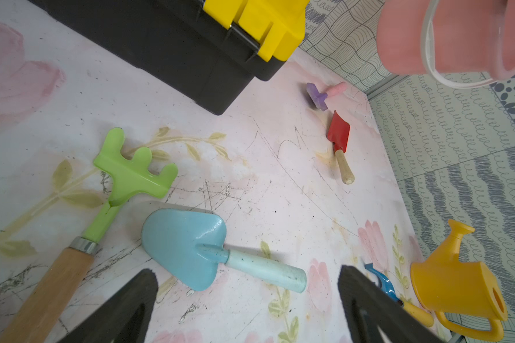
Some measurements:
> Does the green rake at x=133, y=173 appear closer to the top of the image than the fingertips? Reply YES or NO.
YES
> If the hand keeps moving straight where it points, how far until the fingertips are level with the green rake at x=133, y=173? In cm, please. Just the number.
11.1
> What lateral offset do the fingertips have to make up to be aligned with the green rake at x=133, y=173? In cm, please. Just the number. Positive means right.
-11.5
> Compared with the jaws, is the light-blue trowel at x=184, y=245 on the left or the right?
left
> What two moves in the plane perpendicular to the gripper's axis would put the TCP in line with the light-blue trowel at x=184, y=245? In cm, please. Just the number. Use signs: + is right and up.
[-6.6, -6.9]
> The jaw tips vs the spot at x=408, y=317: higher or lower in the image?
higher
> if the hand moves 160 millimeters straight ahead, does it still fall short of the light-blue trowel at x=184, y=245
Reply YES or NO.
NO
